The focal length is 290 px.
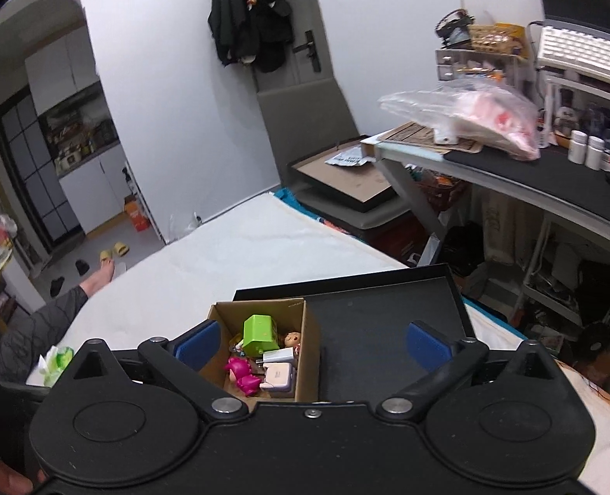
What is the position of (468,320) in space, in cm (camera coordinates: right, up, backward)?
(25.1, -11.3, -38.6)

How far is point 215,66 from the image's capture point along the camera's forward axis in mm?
1442

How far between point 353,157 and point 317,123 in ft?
0.762

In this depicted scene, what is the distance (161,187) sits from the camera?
158.5 cm

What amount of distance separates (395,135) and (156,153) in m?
1.473

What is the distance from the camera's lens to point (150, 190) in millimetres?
1556

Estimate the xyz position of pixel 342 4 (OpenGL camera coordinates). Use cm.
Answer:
(13.3, 92.8, -80.9)

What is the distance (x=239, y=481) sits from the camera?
3.5 centimetres

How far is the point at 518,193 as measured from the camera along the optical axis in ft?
1.057

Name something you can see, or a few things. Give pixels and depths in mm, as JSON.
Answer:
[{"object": "box", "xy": [310, 342], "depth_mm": 383}]

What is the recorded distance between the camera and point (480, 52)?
1.508 feet

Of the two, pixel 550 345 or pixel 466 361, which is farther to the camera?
pixel 550 345

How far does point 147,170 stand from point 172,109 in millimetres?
391

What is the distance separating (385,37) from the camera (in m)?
0.777

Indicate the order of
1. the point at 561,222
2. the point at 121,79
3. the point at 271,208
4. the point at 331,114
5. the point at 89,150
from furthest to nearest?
the point at 89,150 → the point at 121,79 → the point at 331,114 → the point at 271,208 → the point at 561,222

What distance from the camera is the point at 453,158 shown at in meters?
0.393

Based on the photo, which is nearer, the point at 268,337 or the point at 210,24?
the point at 268,337

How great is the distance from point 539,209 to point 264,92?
0.954m
